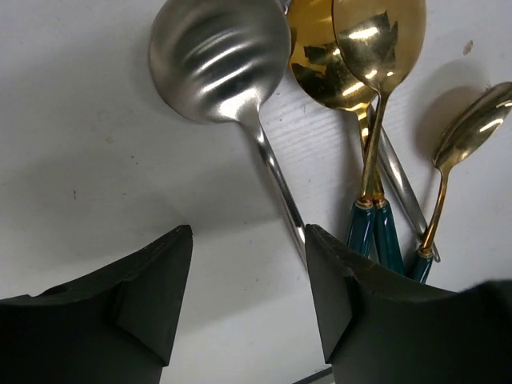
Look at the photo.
Depth of the silver spoon at [220, 56] from the viewer?
[A] 0.066 m
[B] 0.102 m
B

Estimate how far from the lens the gold spoons at [376, 48] is.
[A] 0.059 m
[B] 0.218 m
[C] 0.418 m
[D] 0.113 m
D

Lateral offset direction of the gold spoons at [376, 48] relative to the TCP: left or right?
[A] left
[B] right
B

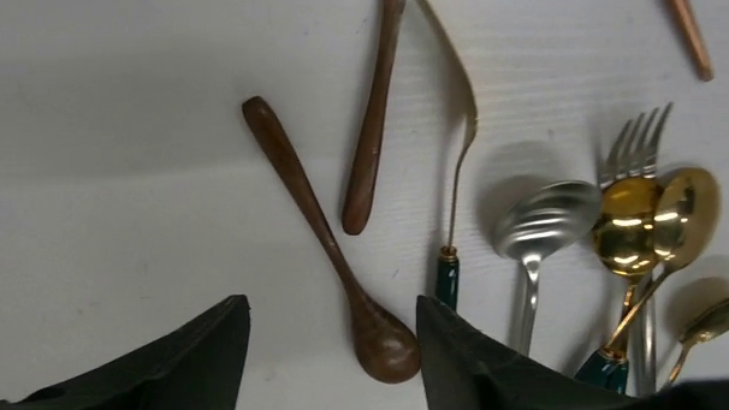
Depth of the wooden spoon at [381, 343] from the viewer?
[A] 0.234 m
[B] 0.147 m
A

Lateral offset direction of the wooden spoon at [381, 343] relative to the TCP: left or right?
[A] left
[B] right
B

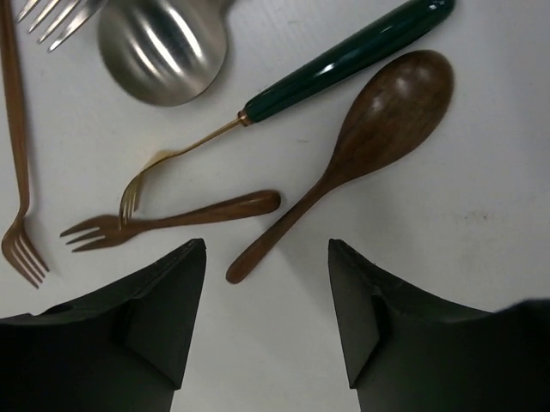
Depth of the green handle at [344, 60] from the viewer?
[A] 0.078 m
[B] 0.199 m
[C] 0.125 m
[D] 0.317 m
C

Lateral offset direction of the brown fork at [173, 219] relative to the TCP: left or right?
[A] right
[B] left
B

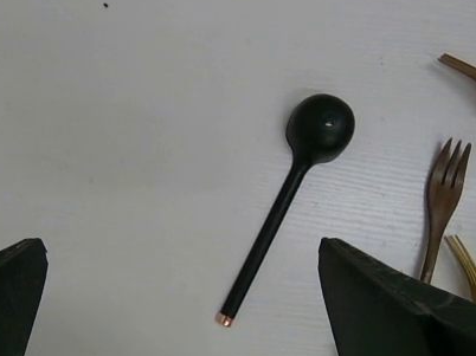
Depth of the black spoon at [317, 128] from the viewer?
[A] 0.146 m
[B] 0.312 m
B

Lateral offset direction of the brown fork at [444, 174] relative to the TCP: left or right?
[A] left
[B] right
B

